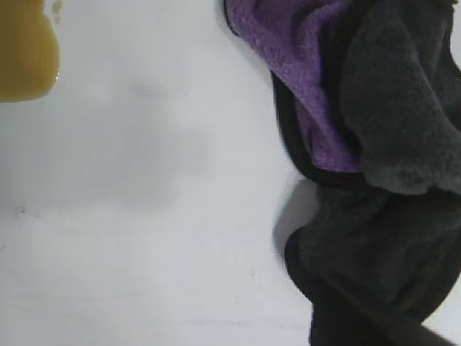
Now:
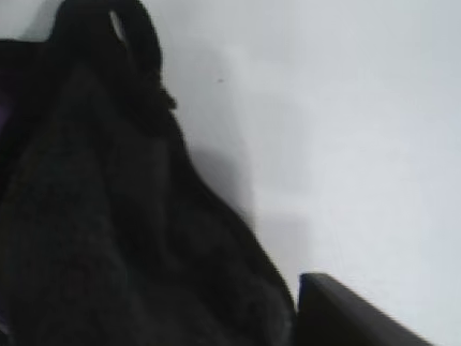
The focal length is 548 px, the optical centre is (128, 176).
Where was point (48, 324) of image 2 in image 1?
[381, 98]
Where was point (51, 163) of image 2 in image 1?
[385, 19]
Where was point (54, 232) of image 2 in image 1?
[387, 53]
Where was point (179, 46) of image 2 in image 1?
out of view
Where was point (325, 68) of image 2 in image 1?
out of view
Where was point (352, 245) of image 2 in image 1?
out of view
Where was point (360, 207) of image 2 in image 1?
out of view
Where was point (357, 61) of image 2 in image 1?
out of view
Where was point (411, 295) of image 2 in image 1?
out of view
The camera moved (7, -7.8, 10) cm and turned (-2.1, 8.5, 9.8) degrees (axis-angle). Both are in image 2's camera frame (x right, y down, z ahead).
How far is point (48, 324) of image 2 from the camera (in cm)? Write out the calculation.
Match in image 1: (381, 98)
Lens distortion: small
Without the rotation = (381, 98) rotated by (2.1, -8.5, -9.8) degrees = (272, 49)
Shift in y = 49 − 324 = -275 px
Pixels from centre = 49 − 176 = -127 px
Depth = (focal length × move down − pixels from centre × move ahead) / shift = (548 × (-7.8) − (-127) × 10) / (-275) = (-4274.4 − (-1270)) / (-275) = -3004.4 / (-275) = 10.9 cm
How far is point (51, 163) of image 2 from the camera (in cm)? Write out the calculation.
Match in image 1: (385, 19)
Lens distortion: small
Without the rotation = (385, 19) rotated by (2.1, -8.5, -9.8) degrees = (264, -27)
Shift in x = 264 − 51 = 213 px
Pixels from centre = 264 − 128 = 136 px
Depth = (focal length × move right − pixels from centre × move ahead) / shift = (548 × 7 − 136 × 10) / 213 = (3836 − 1360) / 213 = 2476 / 213 = 11.6 cm
